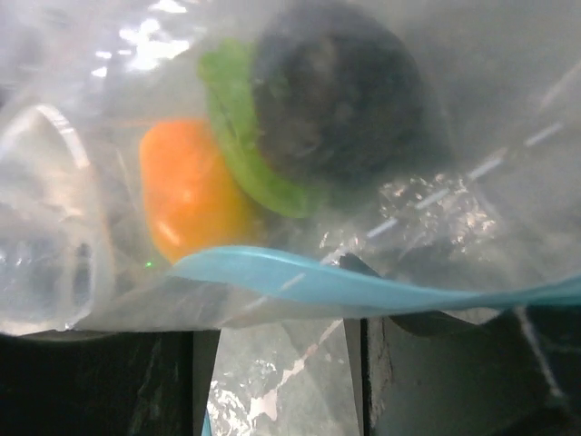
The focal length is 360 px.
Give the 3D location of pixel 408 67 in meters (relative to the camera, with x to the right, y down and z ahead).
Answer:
(0.046, -0.061, 0.146)

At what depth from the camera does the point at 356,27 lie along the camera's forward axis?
0.154 metres

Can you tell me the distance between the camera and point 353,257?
16.3 cm

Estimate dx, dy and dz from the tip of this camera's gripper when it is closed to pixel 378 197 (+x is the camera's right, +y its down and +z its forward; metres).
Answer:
(0.038, -0.025, 0.005)

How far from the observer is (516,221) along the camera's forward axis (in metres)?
0.116

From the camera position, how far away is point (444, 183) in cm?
13.5

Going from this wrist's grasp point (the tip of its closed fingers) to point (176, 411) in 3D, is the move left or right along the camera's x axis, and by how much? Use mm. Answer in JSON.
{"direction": "left", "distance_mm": 24}

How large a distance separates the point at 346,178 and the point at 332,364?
9.2 cm

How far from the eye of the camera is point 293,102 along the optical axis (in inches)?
6.11

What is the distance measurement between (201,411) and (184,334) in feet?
0.089

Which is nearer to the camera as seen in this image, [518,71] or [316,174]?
[518,71]

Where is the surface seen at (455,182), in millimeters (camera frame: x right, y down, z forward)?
(59, -12, 132)

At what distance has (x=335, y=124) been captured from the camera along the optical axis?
0.153 metres

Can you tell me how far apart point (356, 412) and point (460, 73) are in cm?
12.1

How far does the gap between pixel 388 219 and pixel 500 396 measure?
120 millimetres

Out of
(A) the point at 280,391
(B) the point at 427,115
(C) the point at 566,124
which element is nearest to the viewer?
(C) the point at 566,124

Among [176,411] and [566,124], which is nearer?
[176,411]

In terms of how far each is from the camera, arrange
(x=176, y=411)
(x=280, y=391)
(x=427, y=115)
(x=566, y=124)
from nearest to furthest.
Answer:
1. (x=176, y=411)
2. (x=566, y=124)
3. (x=427, y=115)
4. (x=280, y=391)

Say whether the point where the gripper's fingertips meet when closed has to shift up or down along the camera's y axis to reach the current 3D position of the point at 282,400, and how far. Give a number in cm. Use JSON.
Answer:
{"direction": "down", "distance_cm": 8.9}

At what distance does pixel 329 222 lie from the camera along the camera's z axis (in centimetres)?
16.2

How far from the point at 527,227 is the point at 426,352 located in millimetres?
90

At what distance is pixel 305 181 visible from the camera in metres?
0.155

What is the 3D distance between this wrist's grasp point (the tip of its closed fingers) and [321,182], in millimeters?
35

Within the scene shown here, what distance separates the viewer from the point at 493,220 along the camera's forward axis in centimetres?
12.2

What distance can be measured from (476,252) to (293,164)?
0.258ft

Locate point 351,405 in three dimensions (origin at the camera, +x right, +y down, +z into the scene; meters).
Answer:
(0.015, 0.052, 0.096)
